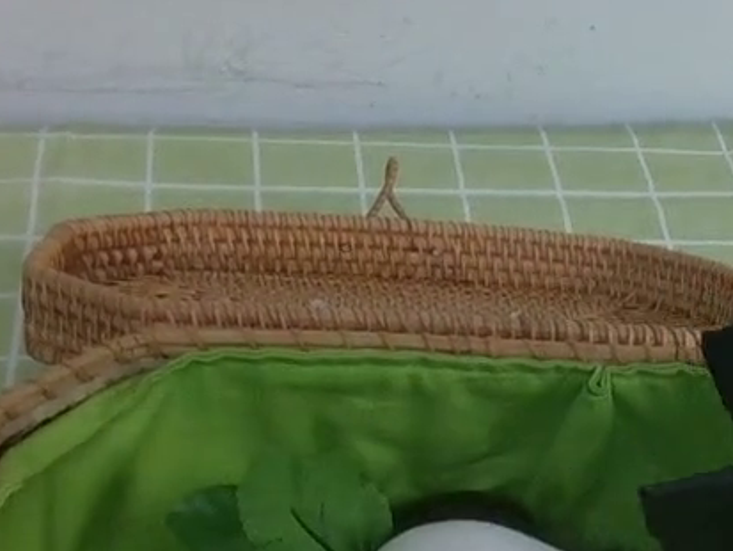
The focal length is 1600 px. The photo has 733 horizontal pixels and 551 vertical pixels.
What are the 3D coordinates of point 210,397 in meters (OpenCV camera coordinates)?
(-0.046, 0.036, 0.492)

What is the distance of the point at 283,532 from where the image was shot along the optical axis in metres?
0.48

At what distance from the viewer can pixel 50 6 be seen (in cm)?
76.1

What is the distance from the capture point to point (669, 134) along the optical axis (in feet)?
2.75

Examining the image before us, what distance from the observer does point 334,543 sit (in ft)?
1.58

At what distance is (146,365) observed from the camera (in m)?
0.48

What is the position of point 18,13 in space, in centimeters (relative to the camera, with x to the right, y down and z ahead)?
(-15.1, -11.5, 76.2)

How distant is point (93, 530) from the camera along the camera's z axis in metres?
0.48

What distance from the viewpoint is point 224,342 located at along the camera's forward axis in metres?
0.49

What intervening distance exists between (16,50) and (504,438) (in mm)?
366

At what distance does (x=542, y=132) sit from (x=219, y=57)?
0.541 feet

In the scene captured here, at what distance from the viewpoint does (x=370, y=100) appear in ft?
2.66

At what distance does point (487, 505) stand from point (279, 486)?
0.218 feet

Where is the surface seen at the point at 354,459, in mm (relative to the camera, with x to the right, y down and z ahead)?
(-4, 57, 507)

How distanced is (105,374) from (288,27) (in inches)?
13.37

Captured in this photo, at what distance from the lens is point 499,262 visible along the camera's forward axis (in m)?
0.63
